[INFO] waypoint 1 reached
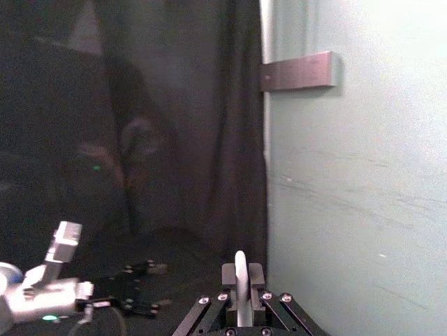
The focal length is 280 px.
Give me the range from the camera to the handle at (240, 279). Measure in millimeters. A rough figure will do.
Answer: 145 millimetres
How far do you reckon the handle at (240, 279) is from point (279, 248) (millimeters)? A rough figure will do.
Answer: 912 millimetres
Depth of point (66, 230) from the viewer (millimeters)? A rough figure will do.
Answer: 377 millimetres
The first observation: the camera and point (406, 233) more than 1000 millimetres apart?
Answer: no
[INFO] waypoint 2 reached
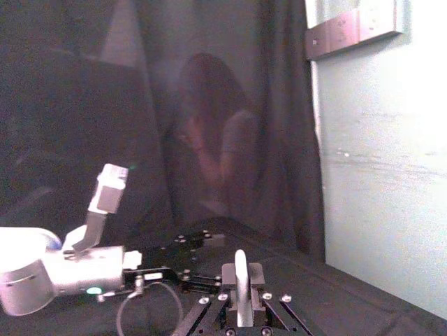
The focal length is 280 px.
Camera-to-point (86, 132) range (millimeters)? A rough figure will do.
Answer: 708 millimetres
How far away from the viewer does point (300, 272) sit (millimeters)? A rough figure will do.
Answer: 533 millimetres
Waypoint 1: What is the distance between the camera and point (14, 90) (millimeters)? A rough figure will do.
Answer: 683 millimetres
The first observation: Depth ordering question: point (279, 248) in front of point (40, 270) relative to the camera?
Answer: no
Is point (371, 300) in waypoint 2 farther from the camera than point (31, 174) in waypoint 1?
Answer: no
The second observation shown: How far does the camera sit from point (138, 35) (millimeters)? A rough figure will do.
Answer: 709 millimetres
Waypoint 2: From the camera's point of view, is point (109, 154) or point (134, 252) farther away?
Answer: point (109, 154)
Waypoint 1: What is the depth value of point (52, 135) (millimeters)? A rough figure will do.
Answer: 743 millimetres
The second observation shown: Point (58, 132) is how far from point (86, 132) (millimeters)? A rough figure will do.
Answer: 64 millimetres
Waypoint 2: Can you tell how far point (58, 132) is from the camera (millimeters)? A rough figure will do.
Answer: 686 millimetres
